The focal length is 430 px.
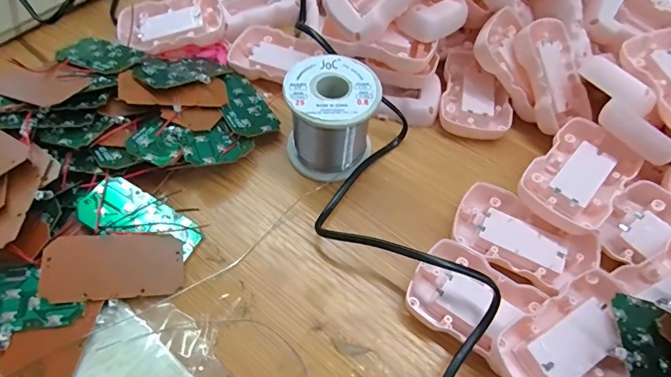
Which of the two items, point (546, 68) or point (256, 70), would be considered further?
point (256, 70)

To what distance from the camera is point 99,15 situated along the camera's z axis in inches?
16.31

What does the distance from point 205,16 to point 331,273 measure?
0.254 metres

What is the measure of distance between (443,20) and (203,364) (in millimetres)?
281

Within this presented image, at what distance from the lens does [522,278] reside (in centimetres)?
25.7

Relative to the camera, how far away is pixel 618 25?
331 mm

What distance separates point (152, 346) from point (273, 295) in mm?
72

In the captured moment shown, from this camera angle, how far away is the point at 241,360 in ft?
0.784

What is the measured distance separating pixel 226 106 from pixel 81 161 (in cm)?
10.5

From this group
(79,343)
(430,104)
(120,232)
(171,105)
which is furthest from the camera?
(430,104)

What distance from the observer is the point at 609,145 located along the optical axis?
301 millimetres

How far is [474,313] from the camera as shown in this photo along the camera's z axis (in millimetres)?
244

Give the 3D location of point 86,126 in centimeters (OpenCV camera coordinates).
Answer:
(-17.3, -4.3, 29.6)

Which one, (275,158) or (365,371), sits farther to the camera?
(275,158)

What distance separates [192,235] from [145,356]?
7.6 centimetres

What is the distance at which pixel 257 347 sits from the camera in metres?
0.243

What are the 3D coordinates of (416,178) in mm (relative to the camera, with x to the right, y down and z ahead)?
(61, -8, 322)

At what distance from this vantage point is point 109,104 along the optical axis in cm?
30.8

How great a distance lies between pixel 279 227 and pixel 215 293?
0.058 meters

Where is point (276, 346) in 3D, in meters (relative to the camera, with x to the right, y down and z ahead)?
(-0.034, 0.090, 0.244)

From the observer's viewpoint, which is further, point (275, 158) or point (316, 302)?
point (275, 158)

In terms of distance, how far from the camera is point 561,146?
0.999 ft

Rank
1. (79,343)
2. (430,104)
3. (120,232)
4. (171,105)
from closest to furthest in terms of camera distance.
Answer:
(79,343) → (120,232) → (171,105) → (430,104)
